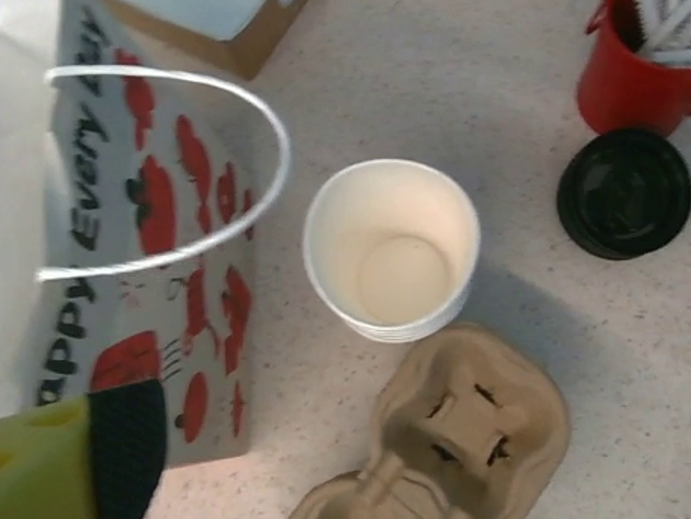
Q: Give the depth of the black lid relative to the camera. Use meters.
A: 0.426 m
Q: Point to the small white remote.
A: small white remote not visible
Q: Point to a straw pot, then give the depth in meters.
A: 641,77, 0.407 m
